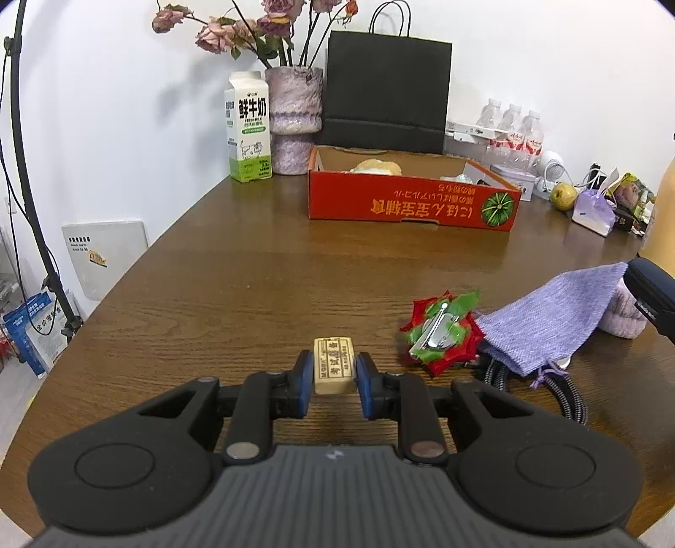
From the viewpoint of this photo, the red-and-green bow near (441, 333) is 20.6 centimetres away.
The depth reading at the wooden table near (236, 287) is 29.9 centimetres.
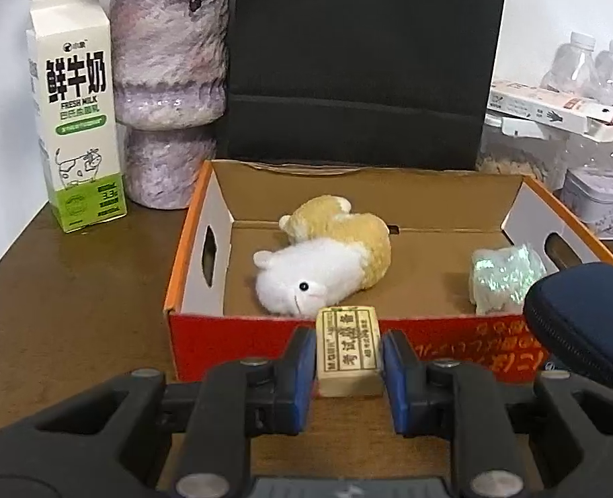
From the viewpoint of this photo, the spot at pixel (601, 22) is 51.4 centimetres away.
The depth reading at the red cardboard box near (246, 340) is 27.8 centimetres.
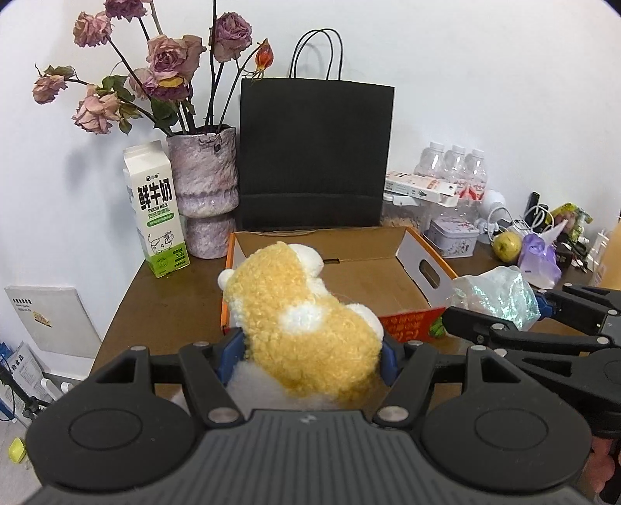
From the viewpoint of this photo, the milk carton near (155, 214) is 43.0 centimetres away.
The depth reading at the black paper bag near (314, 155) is 46.3 centimetres.
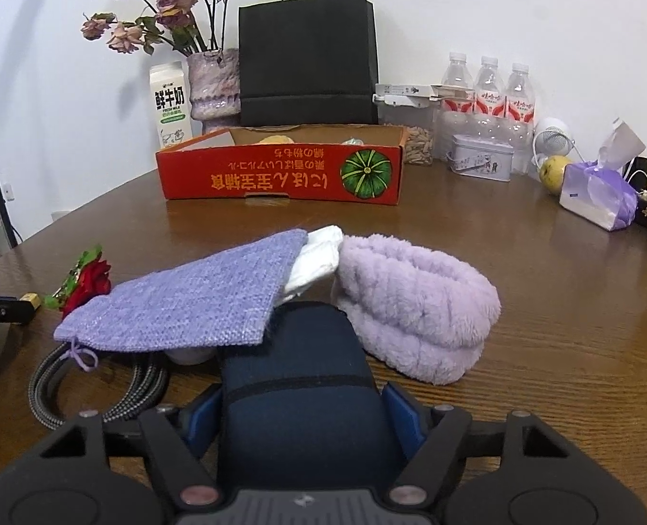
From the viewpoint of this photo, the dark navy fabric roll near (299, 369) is 12.3 centimetres away.
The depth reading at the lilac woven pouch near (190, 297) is 17.2 centimetres.
